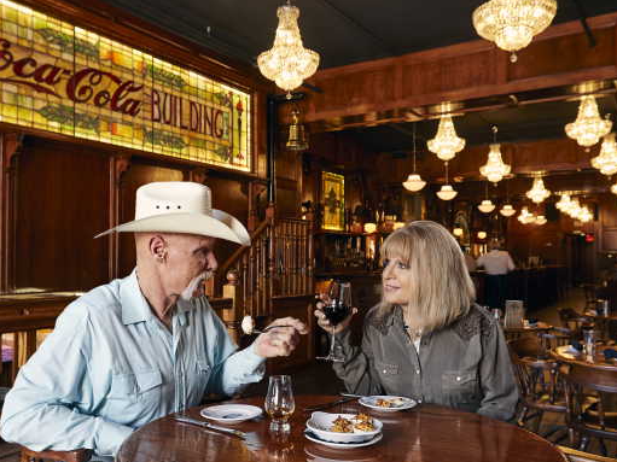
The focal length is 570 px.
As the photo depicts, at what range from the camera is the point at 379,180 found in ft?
38.5

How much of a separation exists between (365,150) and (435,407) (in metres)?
9.58

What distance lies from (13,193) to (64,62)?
1.37 m

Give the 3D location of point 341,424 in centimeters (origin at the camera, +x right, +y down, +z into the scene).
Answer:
(9, 53, 152)

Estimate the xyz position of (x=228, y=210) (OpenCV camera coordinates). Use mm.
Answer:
(-1001, -235, 7231)

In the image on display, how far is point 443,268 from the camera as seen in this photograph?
2317 mm

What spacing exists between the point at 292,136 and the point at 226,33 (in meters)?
1.32

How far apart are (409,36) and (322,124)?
5.28 feet

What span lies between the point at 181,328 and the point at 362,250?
9.58 metres

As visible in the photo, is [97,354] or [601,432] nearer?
[97,354]

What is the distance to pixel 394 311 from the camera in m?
2.43

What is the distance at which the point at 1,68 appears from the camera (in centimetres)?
497

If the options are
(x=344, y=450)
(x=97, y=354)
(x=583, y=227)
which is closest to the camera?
(x=344, y=450)

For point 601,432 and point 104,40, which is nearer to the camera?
point 601,432

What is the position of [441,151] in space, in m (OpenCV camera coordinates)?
(1.67, -0.97, 7.38)

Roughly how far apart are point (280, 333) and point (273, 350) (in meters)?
0.06

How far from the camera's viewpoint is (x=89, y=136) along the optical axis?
566 cm

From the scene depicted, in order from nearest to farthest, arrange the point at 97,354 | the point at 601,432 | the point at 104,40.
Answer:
the point at 97,354, the point at 601,432, the point at 104,40

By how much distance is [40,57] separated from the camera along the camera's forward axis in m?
5.27

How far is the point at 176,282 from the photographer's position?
6.59 feet

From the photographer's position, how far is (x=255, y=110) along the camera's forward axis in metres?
7.69

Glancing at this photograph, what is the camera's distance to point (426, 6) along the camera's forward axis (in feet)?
18.7
